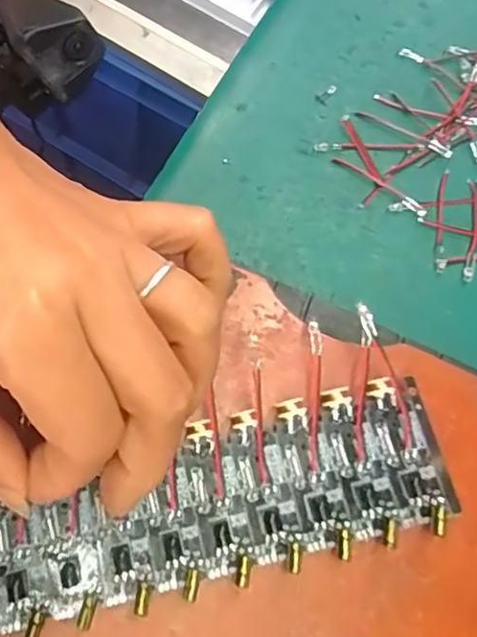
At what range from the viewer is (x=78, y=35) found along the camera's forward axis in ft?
0.600

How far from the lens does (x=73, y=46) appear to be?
186mm

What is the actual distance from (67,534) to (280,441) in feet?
0.241

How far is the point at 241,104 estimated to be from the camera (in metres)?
0.278

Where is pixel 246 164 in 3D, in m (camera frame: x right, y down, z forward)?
(0.004, -0.074, 0.272)

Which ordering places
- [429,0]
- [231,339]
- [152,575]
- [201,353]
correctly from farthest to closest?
[429,0], [231,339], [152,575], [201,353]

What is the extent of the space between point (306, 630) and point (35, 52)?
0.660 feet

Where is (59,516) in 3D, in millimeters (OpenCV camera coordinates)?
(-57, 60, 198)

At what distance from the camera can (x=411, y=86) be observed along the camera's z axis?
0.959 ft

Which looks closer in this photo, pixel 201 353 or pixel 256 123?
pixel 201 353

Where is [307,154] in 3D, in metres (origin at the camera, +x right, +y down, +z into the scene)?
(0.034, -0.080, 0.279)

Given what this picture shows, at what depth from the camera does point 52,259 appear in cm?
15.0

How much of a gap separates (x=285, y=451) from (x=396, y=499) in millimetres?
36

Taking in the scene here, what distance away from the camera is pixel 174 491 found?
205 millimetres

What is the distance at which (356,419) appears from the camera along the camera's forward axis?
218 mm

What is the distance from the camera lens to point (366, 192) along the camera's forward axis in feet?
0.914

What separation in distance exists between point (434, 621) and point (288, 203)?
0.154 m

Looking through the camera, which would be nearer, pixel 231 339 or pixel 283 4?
pixel 231 339

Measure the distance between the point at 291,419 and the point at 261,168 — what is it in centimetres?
11.8

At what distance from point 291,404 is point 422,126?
0.160m

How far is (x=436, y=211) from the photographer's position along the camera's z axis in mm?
281

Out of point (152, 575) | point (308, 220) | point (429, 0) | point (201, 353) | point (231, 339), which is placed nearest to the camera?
point (201, 353)

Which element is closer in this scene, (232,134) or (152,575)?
(152,575)
